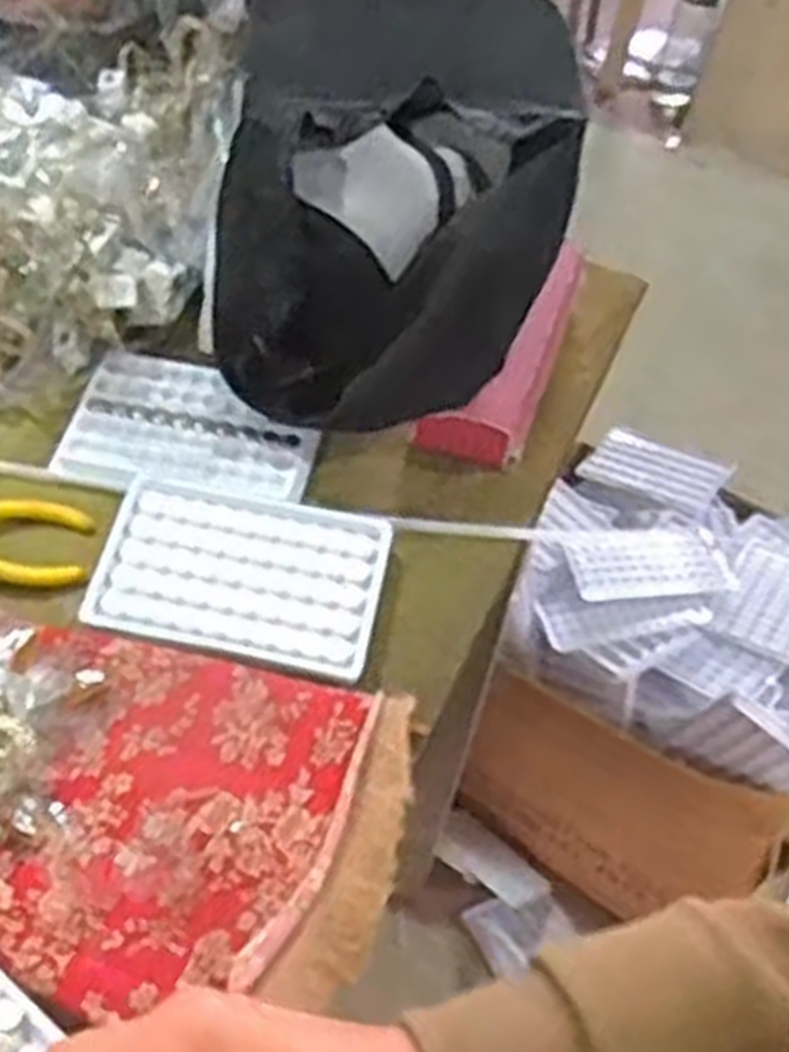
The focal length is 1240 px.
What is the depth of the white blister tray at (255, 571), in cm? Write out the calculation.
Endpoints: (104, 544), (380, 607)
Physical span ~ 13.2 cm
Span in pixels = sqrt((380 - 104)**2 + (607 - 544)**2) = 283 px
Depth = focal length * physical span / span in pixels = 1240 * 13.2 / 283 = 57.8 cm
